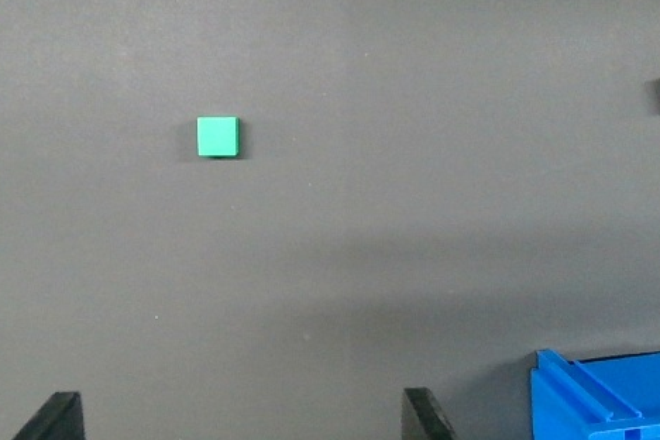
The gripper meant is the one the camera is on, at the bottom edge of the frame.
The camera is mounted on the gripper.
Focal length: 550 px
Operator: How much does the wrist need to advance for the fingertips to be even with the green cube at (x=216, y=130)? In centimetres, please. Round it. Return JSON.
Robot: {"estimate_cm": 37}
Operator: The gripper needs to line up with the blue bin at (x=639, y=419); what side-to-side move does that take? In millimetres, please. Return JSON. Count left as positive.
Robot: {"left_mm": -312}
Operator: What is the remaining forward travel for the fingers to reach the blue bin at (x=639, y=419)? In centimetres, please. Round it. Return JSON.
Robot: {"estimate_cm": 28}
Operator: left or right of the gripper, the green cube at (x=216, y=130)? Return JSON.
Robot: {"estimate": "left"}
